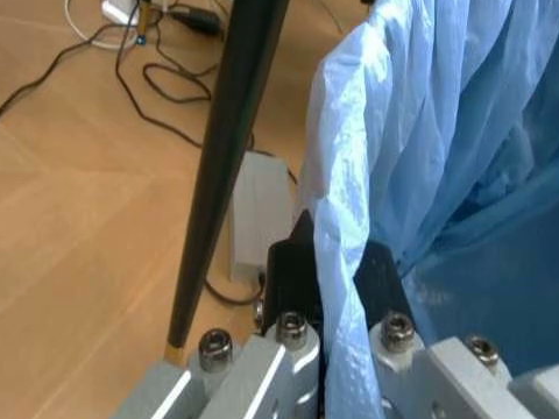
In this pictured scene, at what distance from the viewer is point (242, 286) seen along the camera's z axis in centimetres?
71.8

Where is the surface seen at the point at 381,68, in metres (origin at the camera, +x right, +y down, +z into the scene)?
(0.033, -0.034, 0.122)

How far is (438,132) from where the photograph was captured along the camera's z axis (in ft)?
0.516

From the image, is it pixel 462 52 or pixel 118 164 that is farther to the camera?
pixel 118 164

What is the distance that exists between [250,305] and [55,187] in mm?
401

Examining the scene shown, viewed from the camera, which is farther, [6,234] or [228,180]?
[6,234]

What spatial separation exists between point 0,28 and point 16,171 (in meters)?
0.361

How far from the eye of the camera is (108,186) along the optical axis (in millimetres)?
758

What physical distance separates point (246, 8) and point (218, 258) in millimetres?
475

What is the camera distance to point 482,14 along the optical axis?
147 mm

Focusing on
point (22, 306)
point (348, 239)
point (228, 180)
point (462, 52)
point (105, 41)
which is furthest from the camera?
point (105, 41)

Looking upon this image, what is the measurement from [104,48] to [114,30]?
2.85 inches

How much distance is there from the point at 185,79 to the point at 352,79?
979mm

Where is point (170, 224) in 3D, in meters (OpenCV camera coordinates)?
(-0.214, 0.023, 0.758)

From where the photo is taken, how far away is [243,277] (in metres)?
0.728

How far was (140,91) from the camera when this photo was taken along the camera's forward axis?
941 millimetres

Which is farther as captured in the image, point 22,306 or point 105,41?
point 105,41

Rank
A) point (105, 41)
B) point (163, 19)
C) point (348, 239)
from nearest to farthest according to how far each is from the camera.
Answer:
point (348, 239), point (105, 41), point (163, 19)

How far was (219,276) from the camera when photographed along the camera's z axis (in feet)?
2.355

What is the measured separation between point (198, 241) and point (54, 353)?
30.6 cm

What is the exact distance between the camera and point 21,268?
61.6cm

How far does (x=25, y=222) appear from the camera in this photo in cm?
66.2

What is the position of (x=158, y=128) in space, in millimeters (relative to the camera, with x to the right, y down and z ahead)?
(-277, -139, 892)
